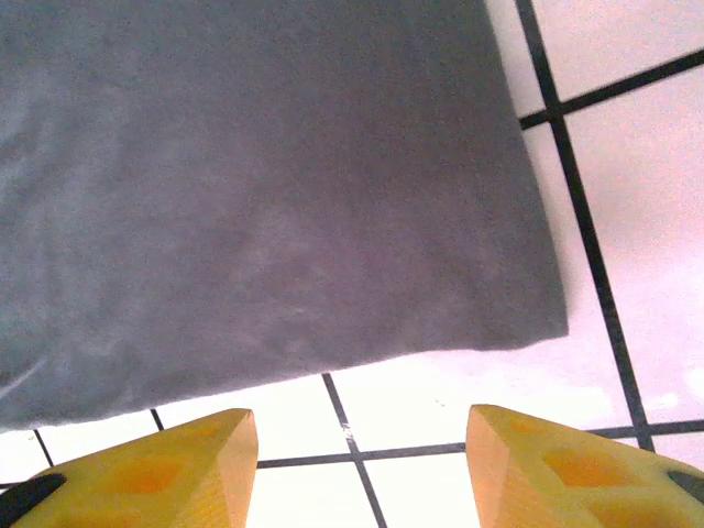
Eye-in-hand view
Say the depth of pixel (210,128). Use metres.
0.159m
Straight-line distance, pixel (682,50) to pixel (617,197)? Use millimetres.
38mm
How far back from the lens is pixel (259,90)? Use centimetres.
14.9cm
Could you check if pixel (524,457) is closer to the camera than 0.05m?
No
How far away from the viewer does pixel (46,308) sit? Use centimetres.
21.8cm
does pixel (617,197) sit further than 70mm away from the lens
Yes
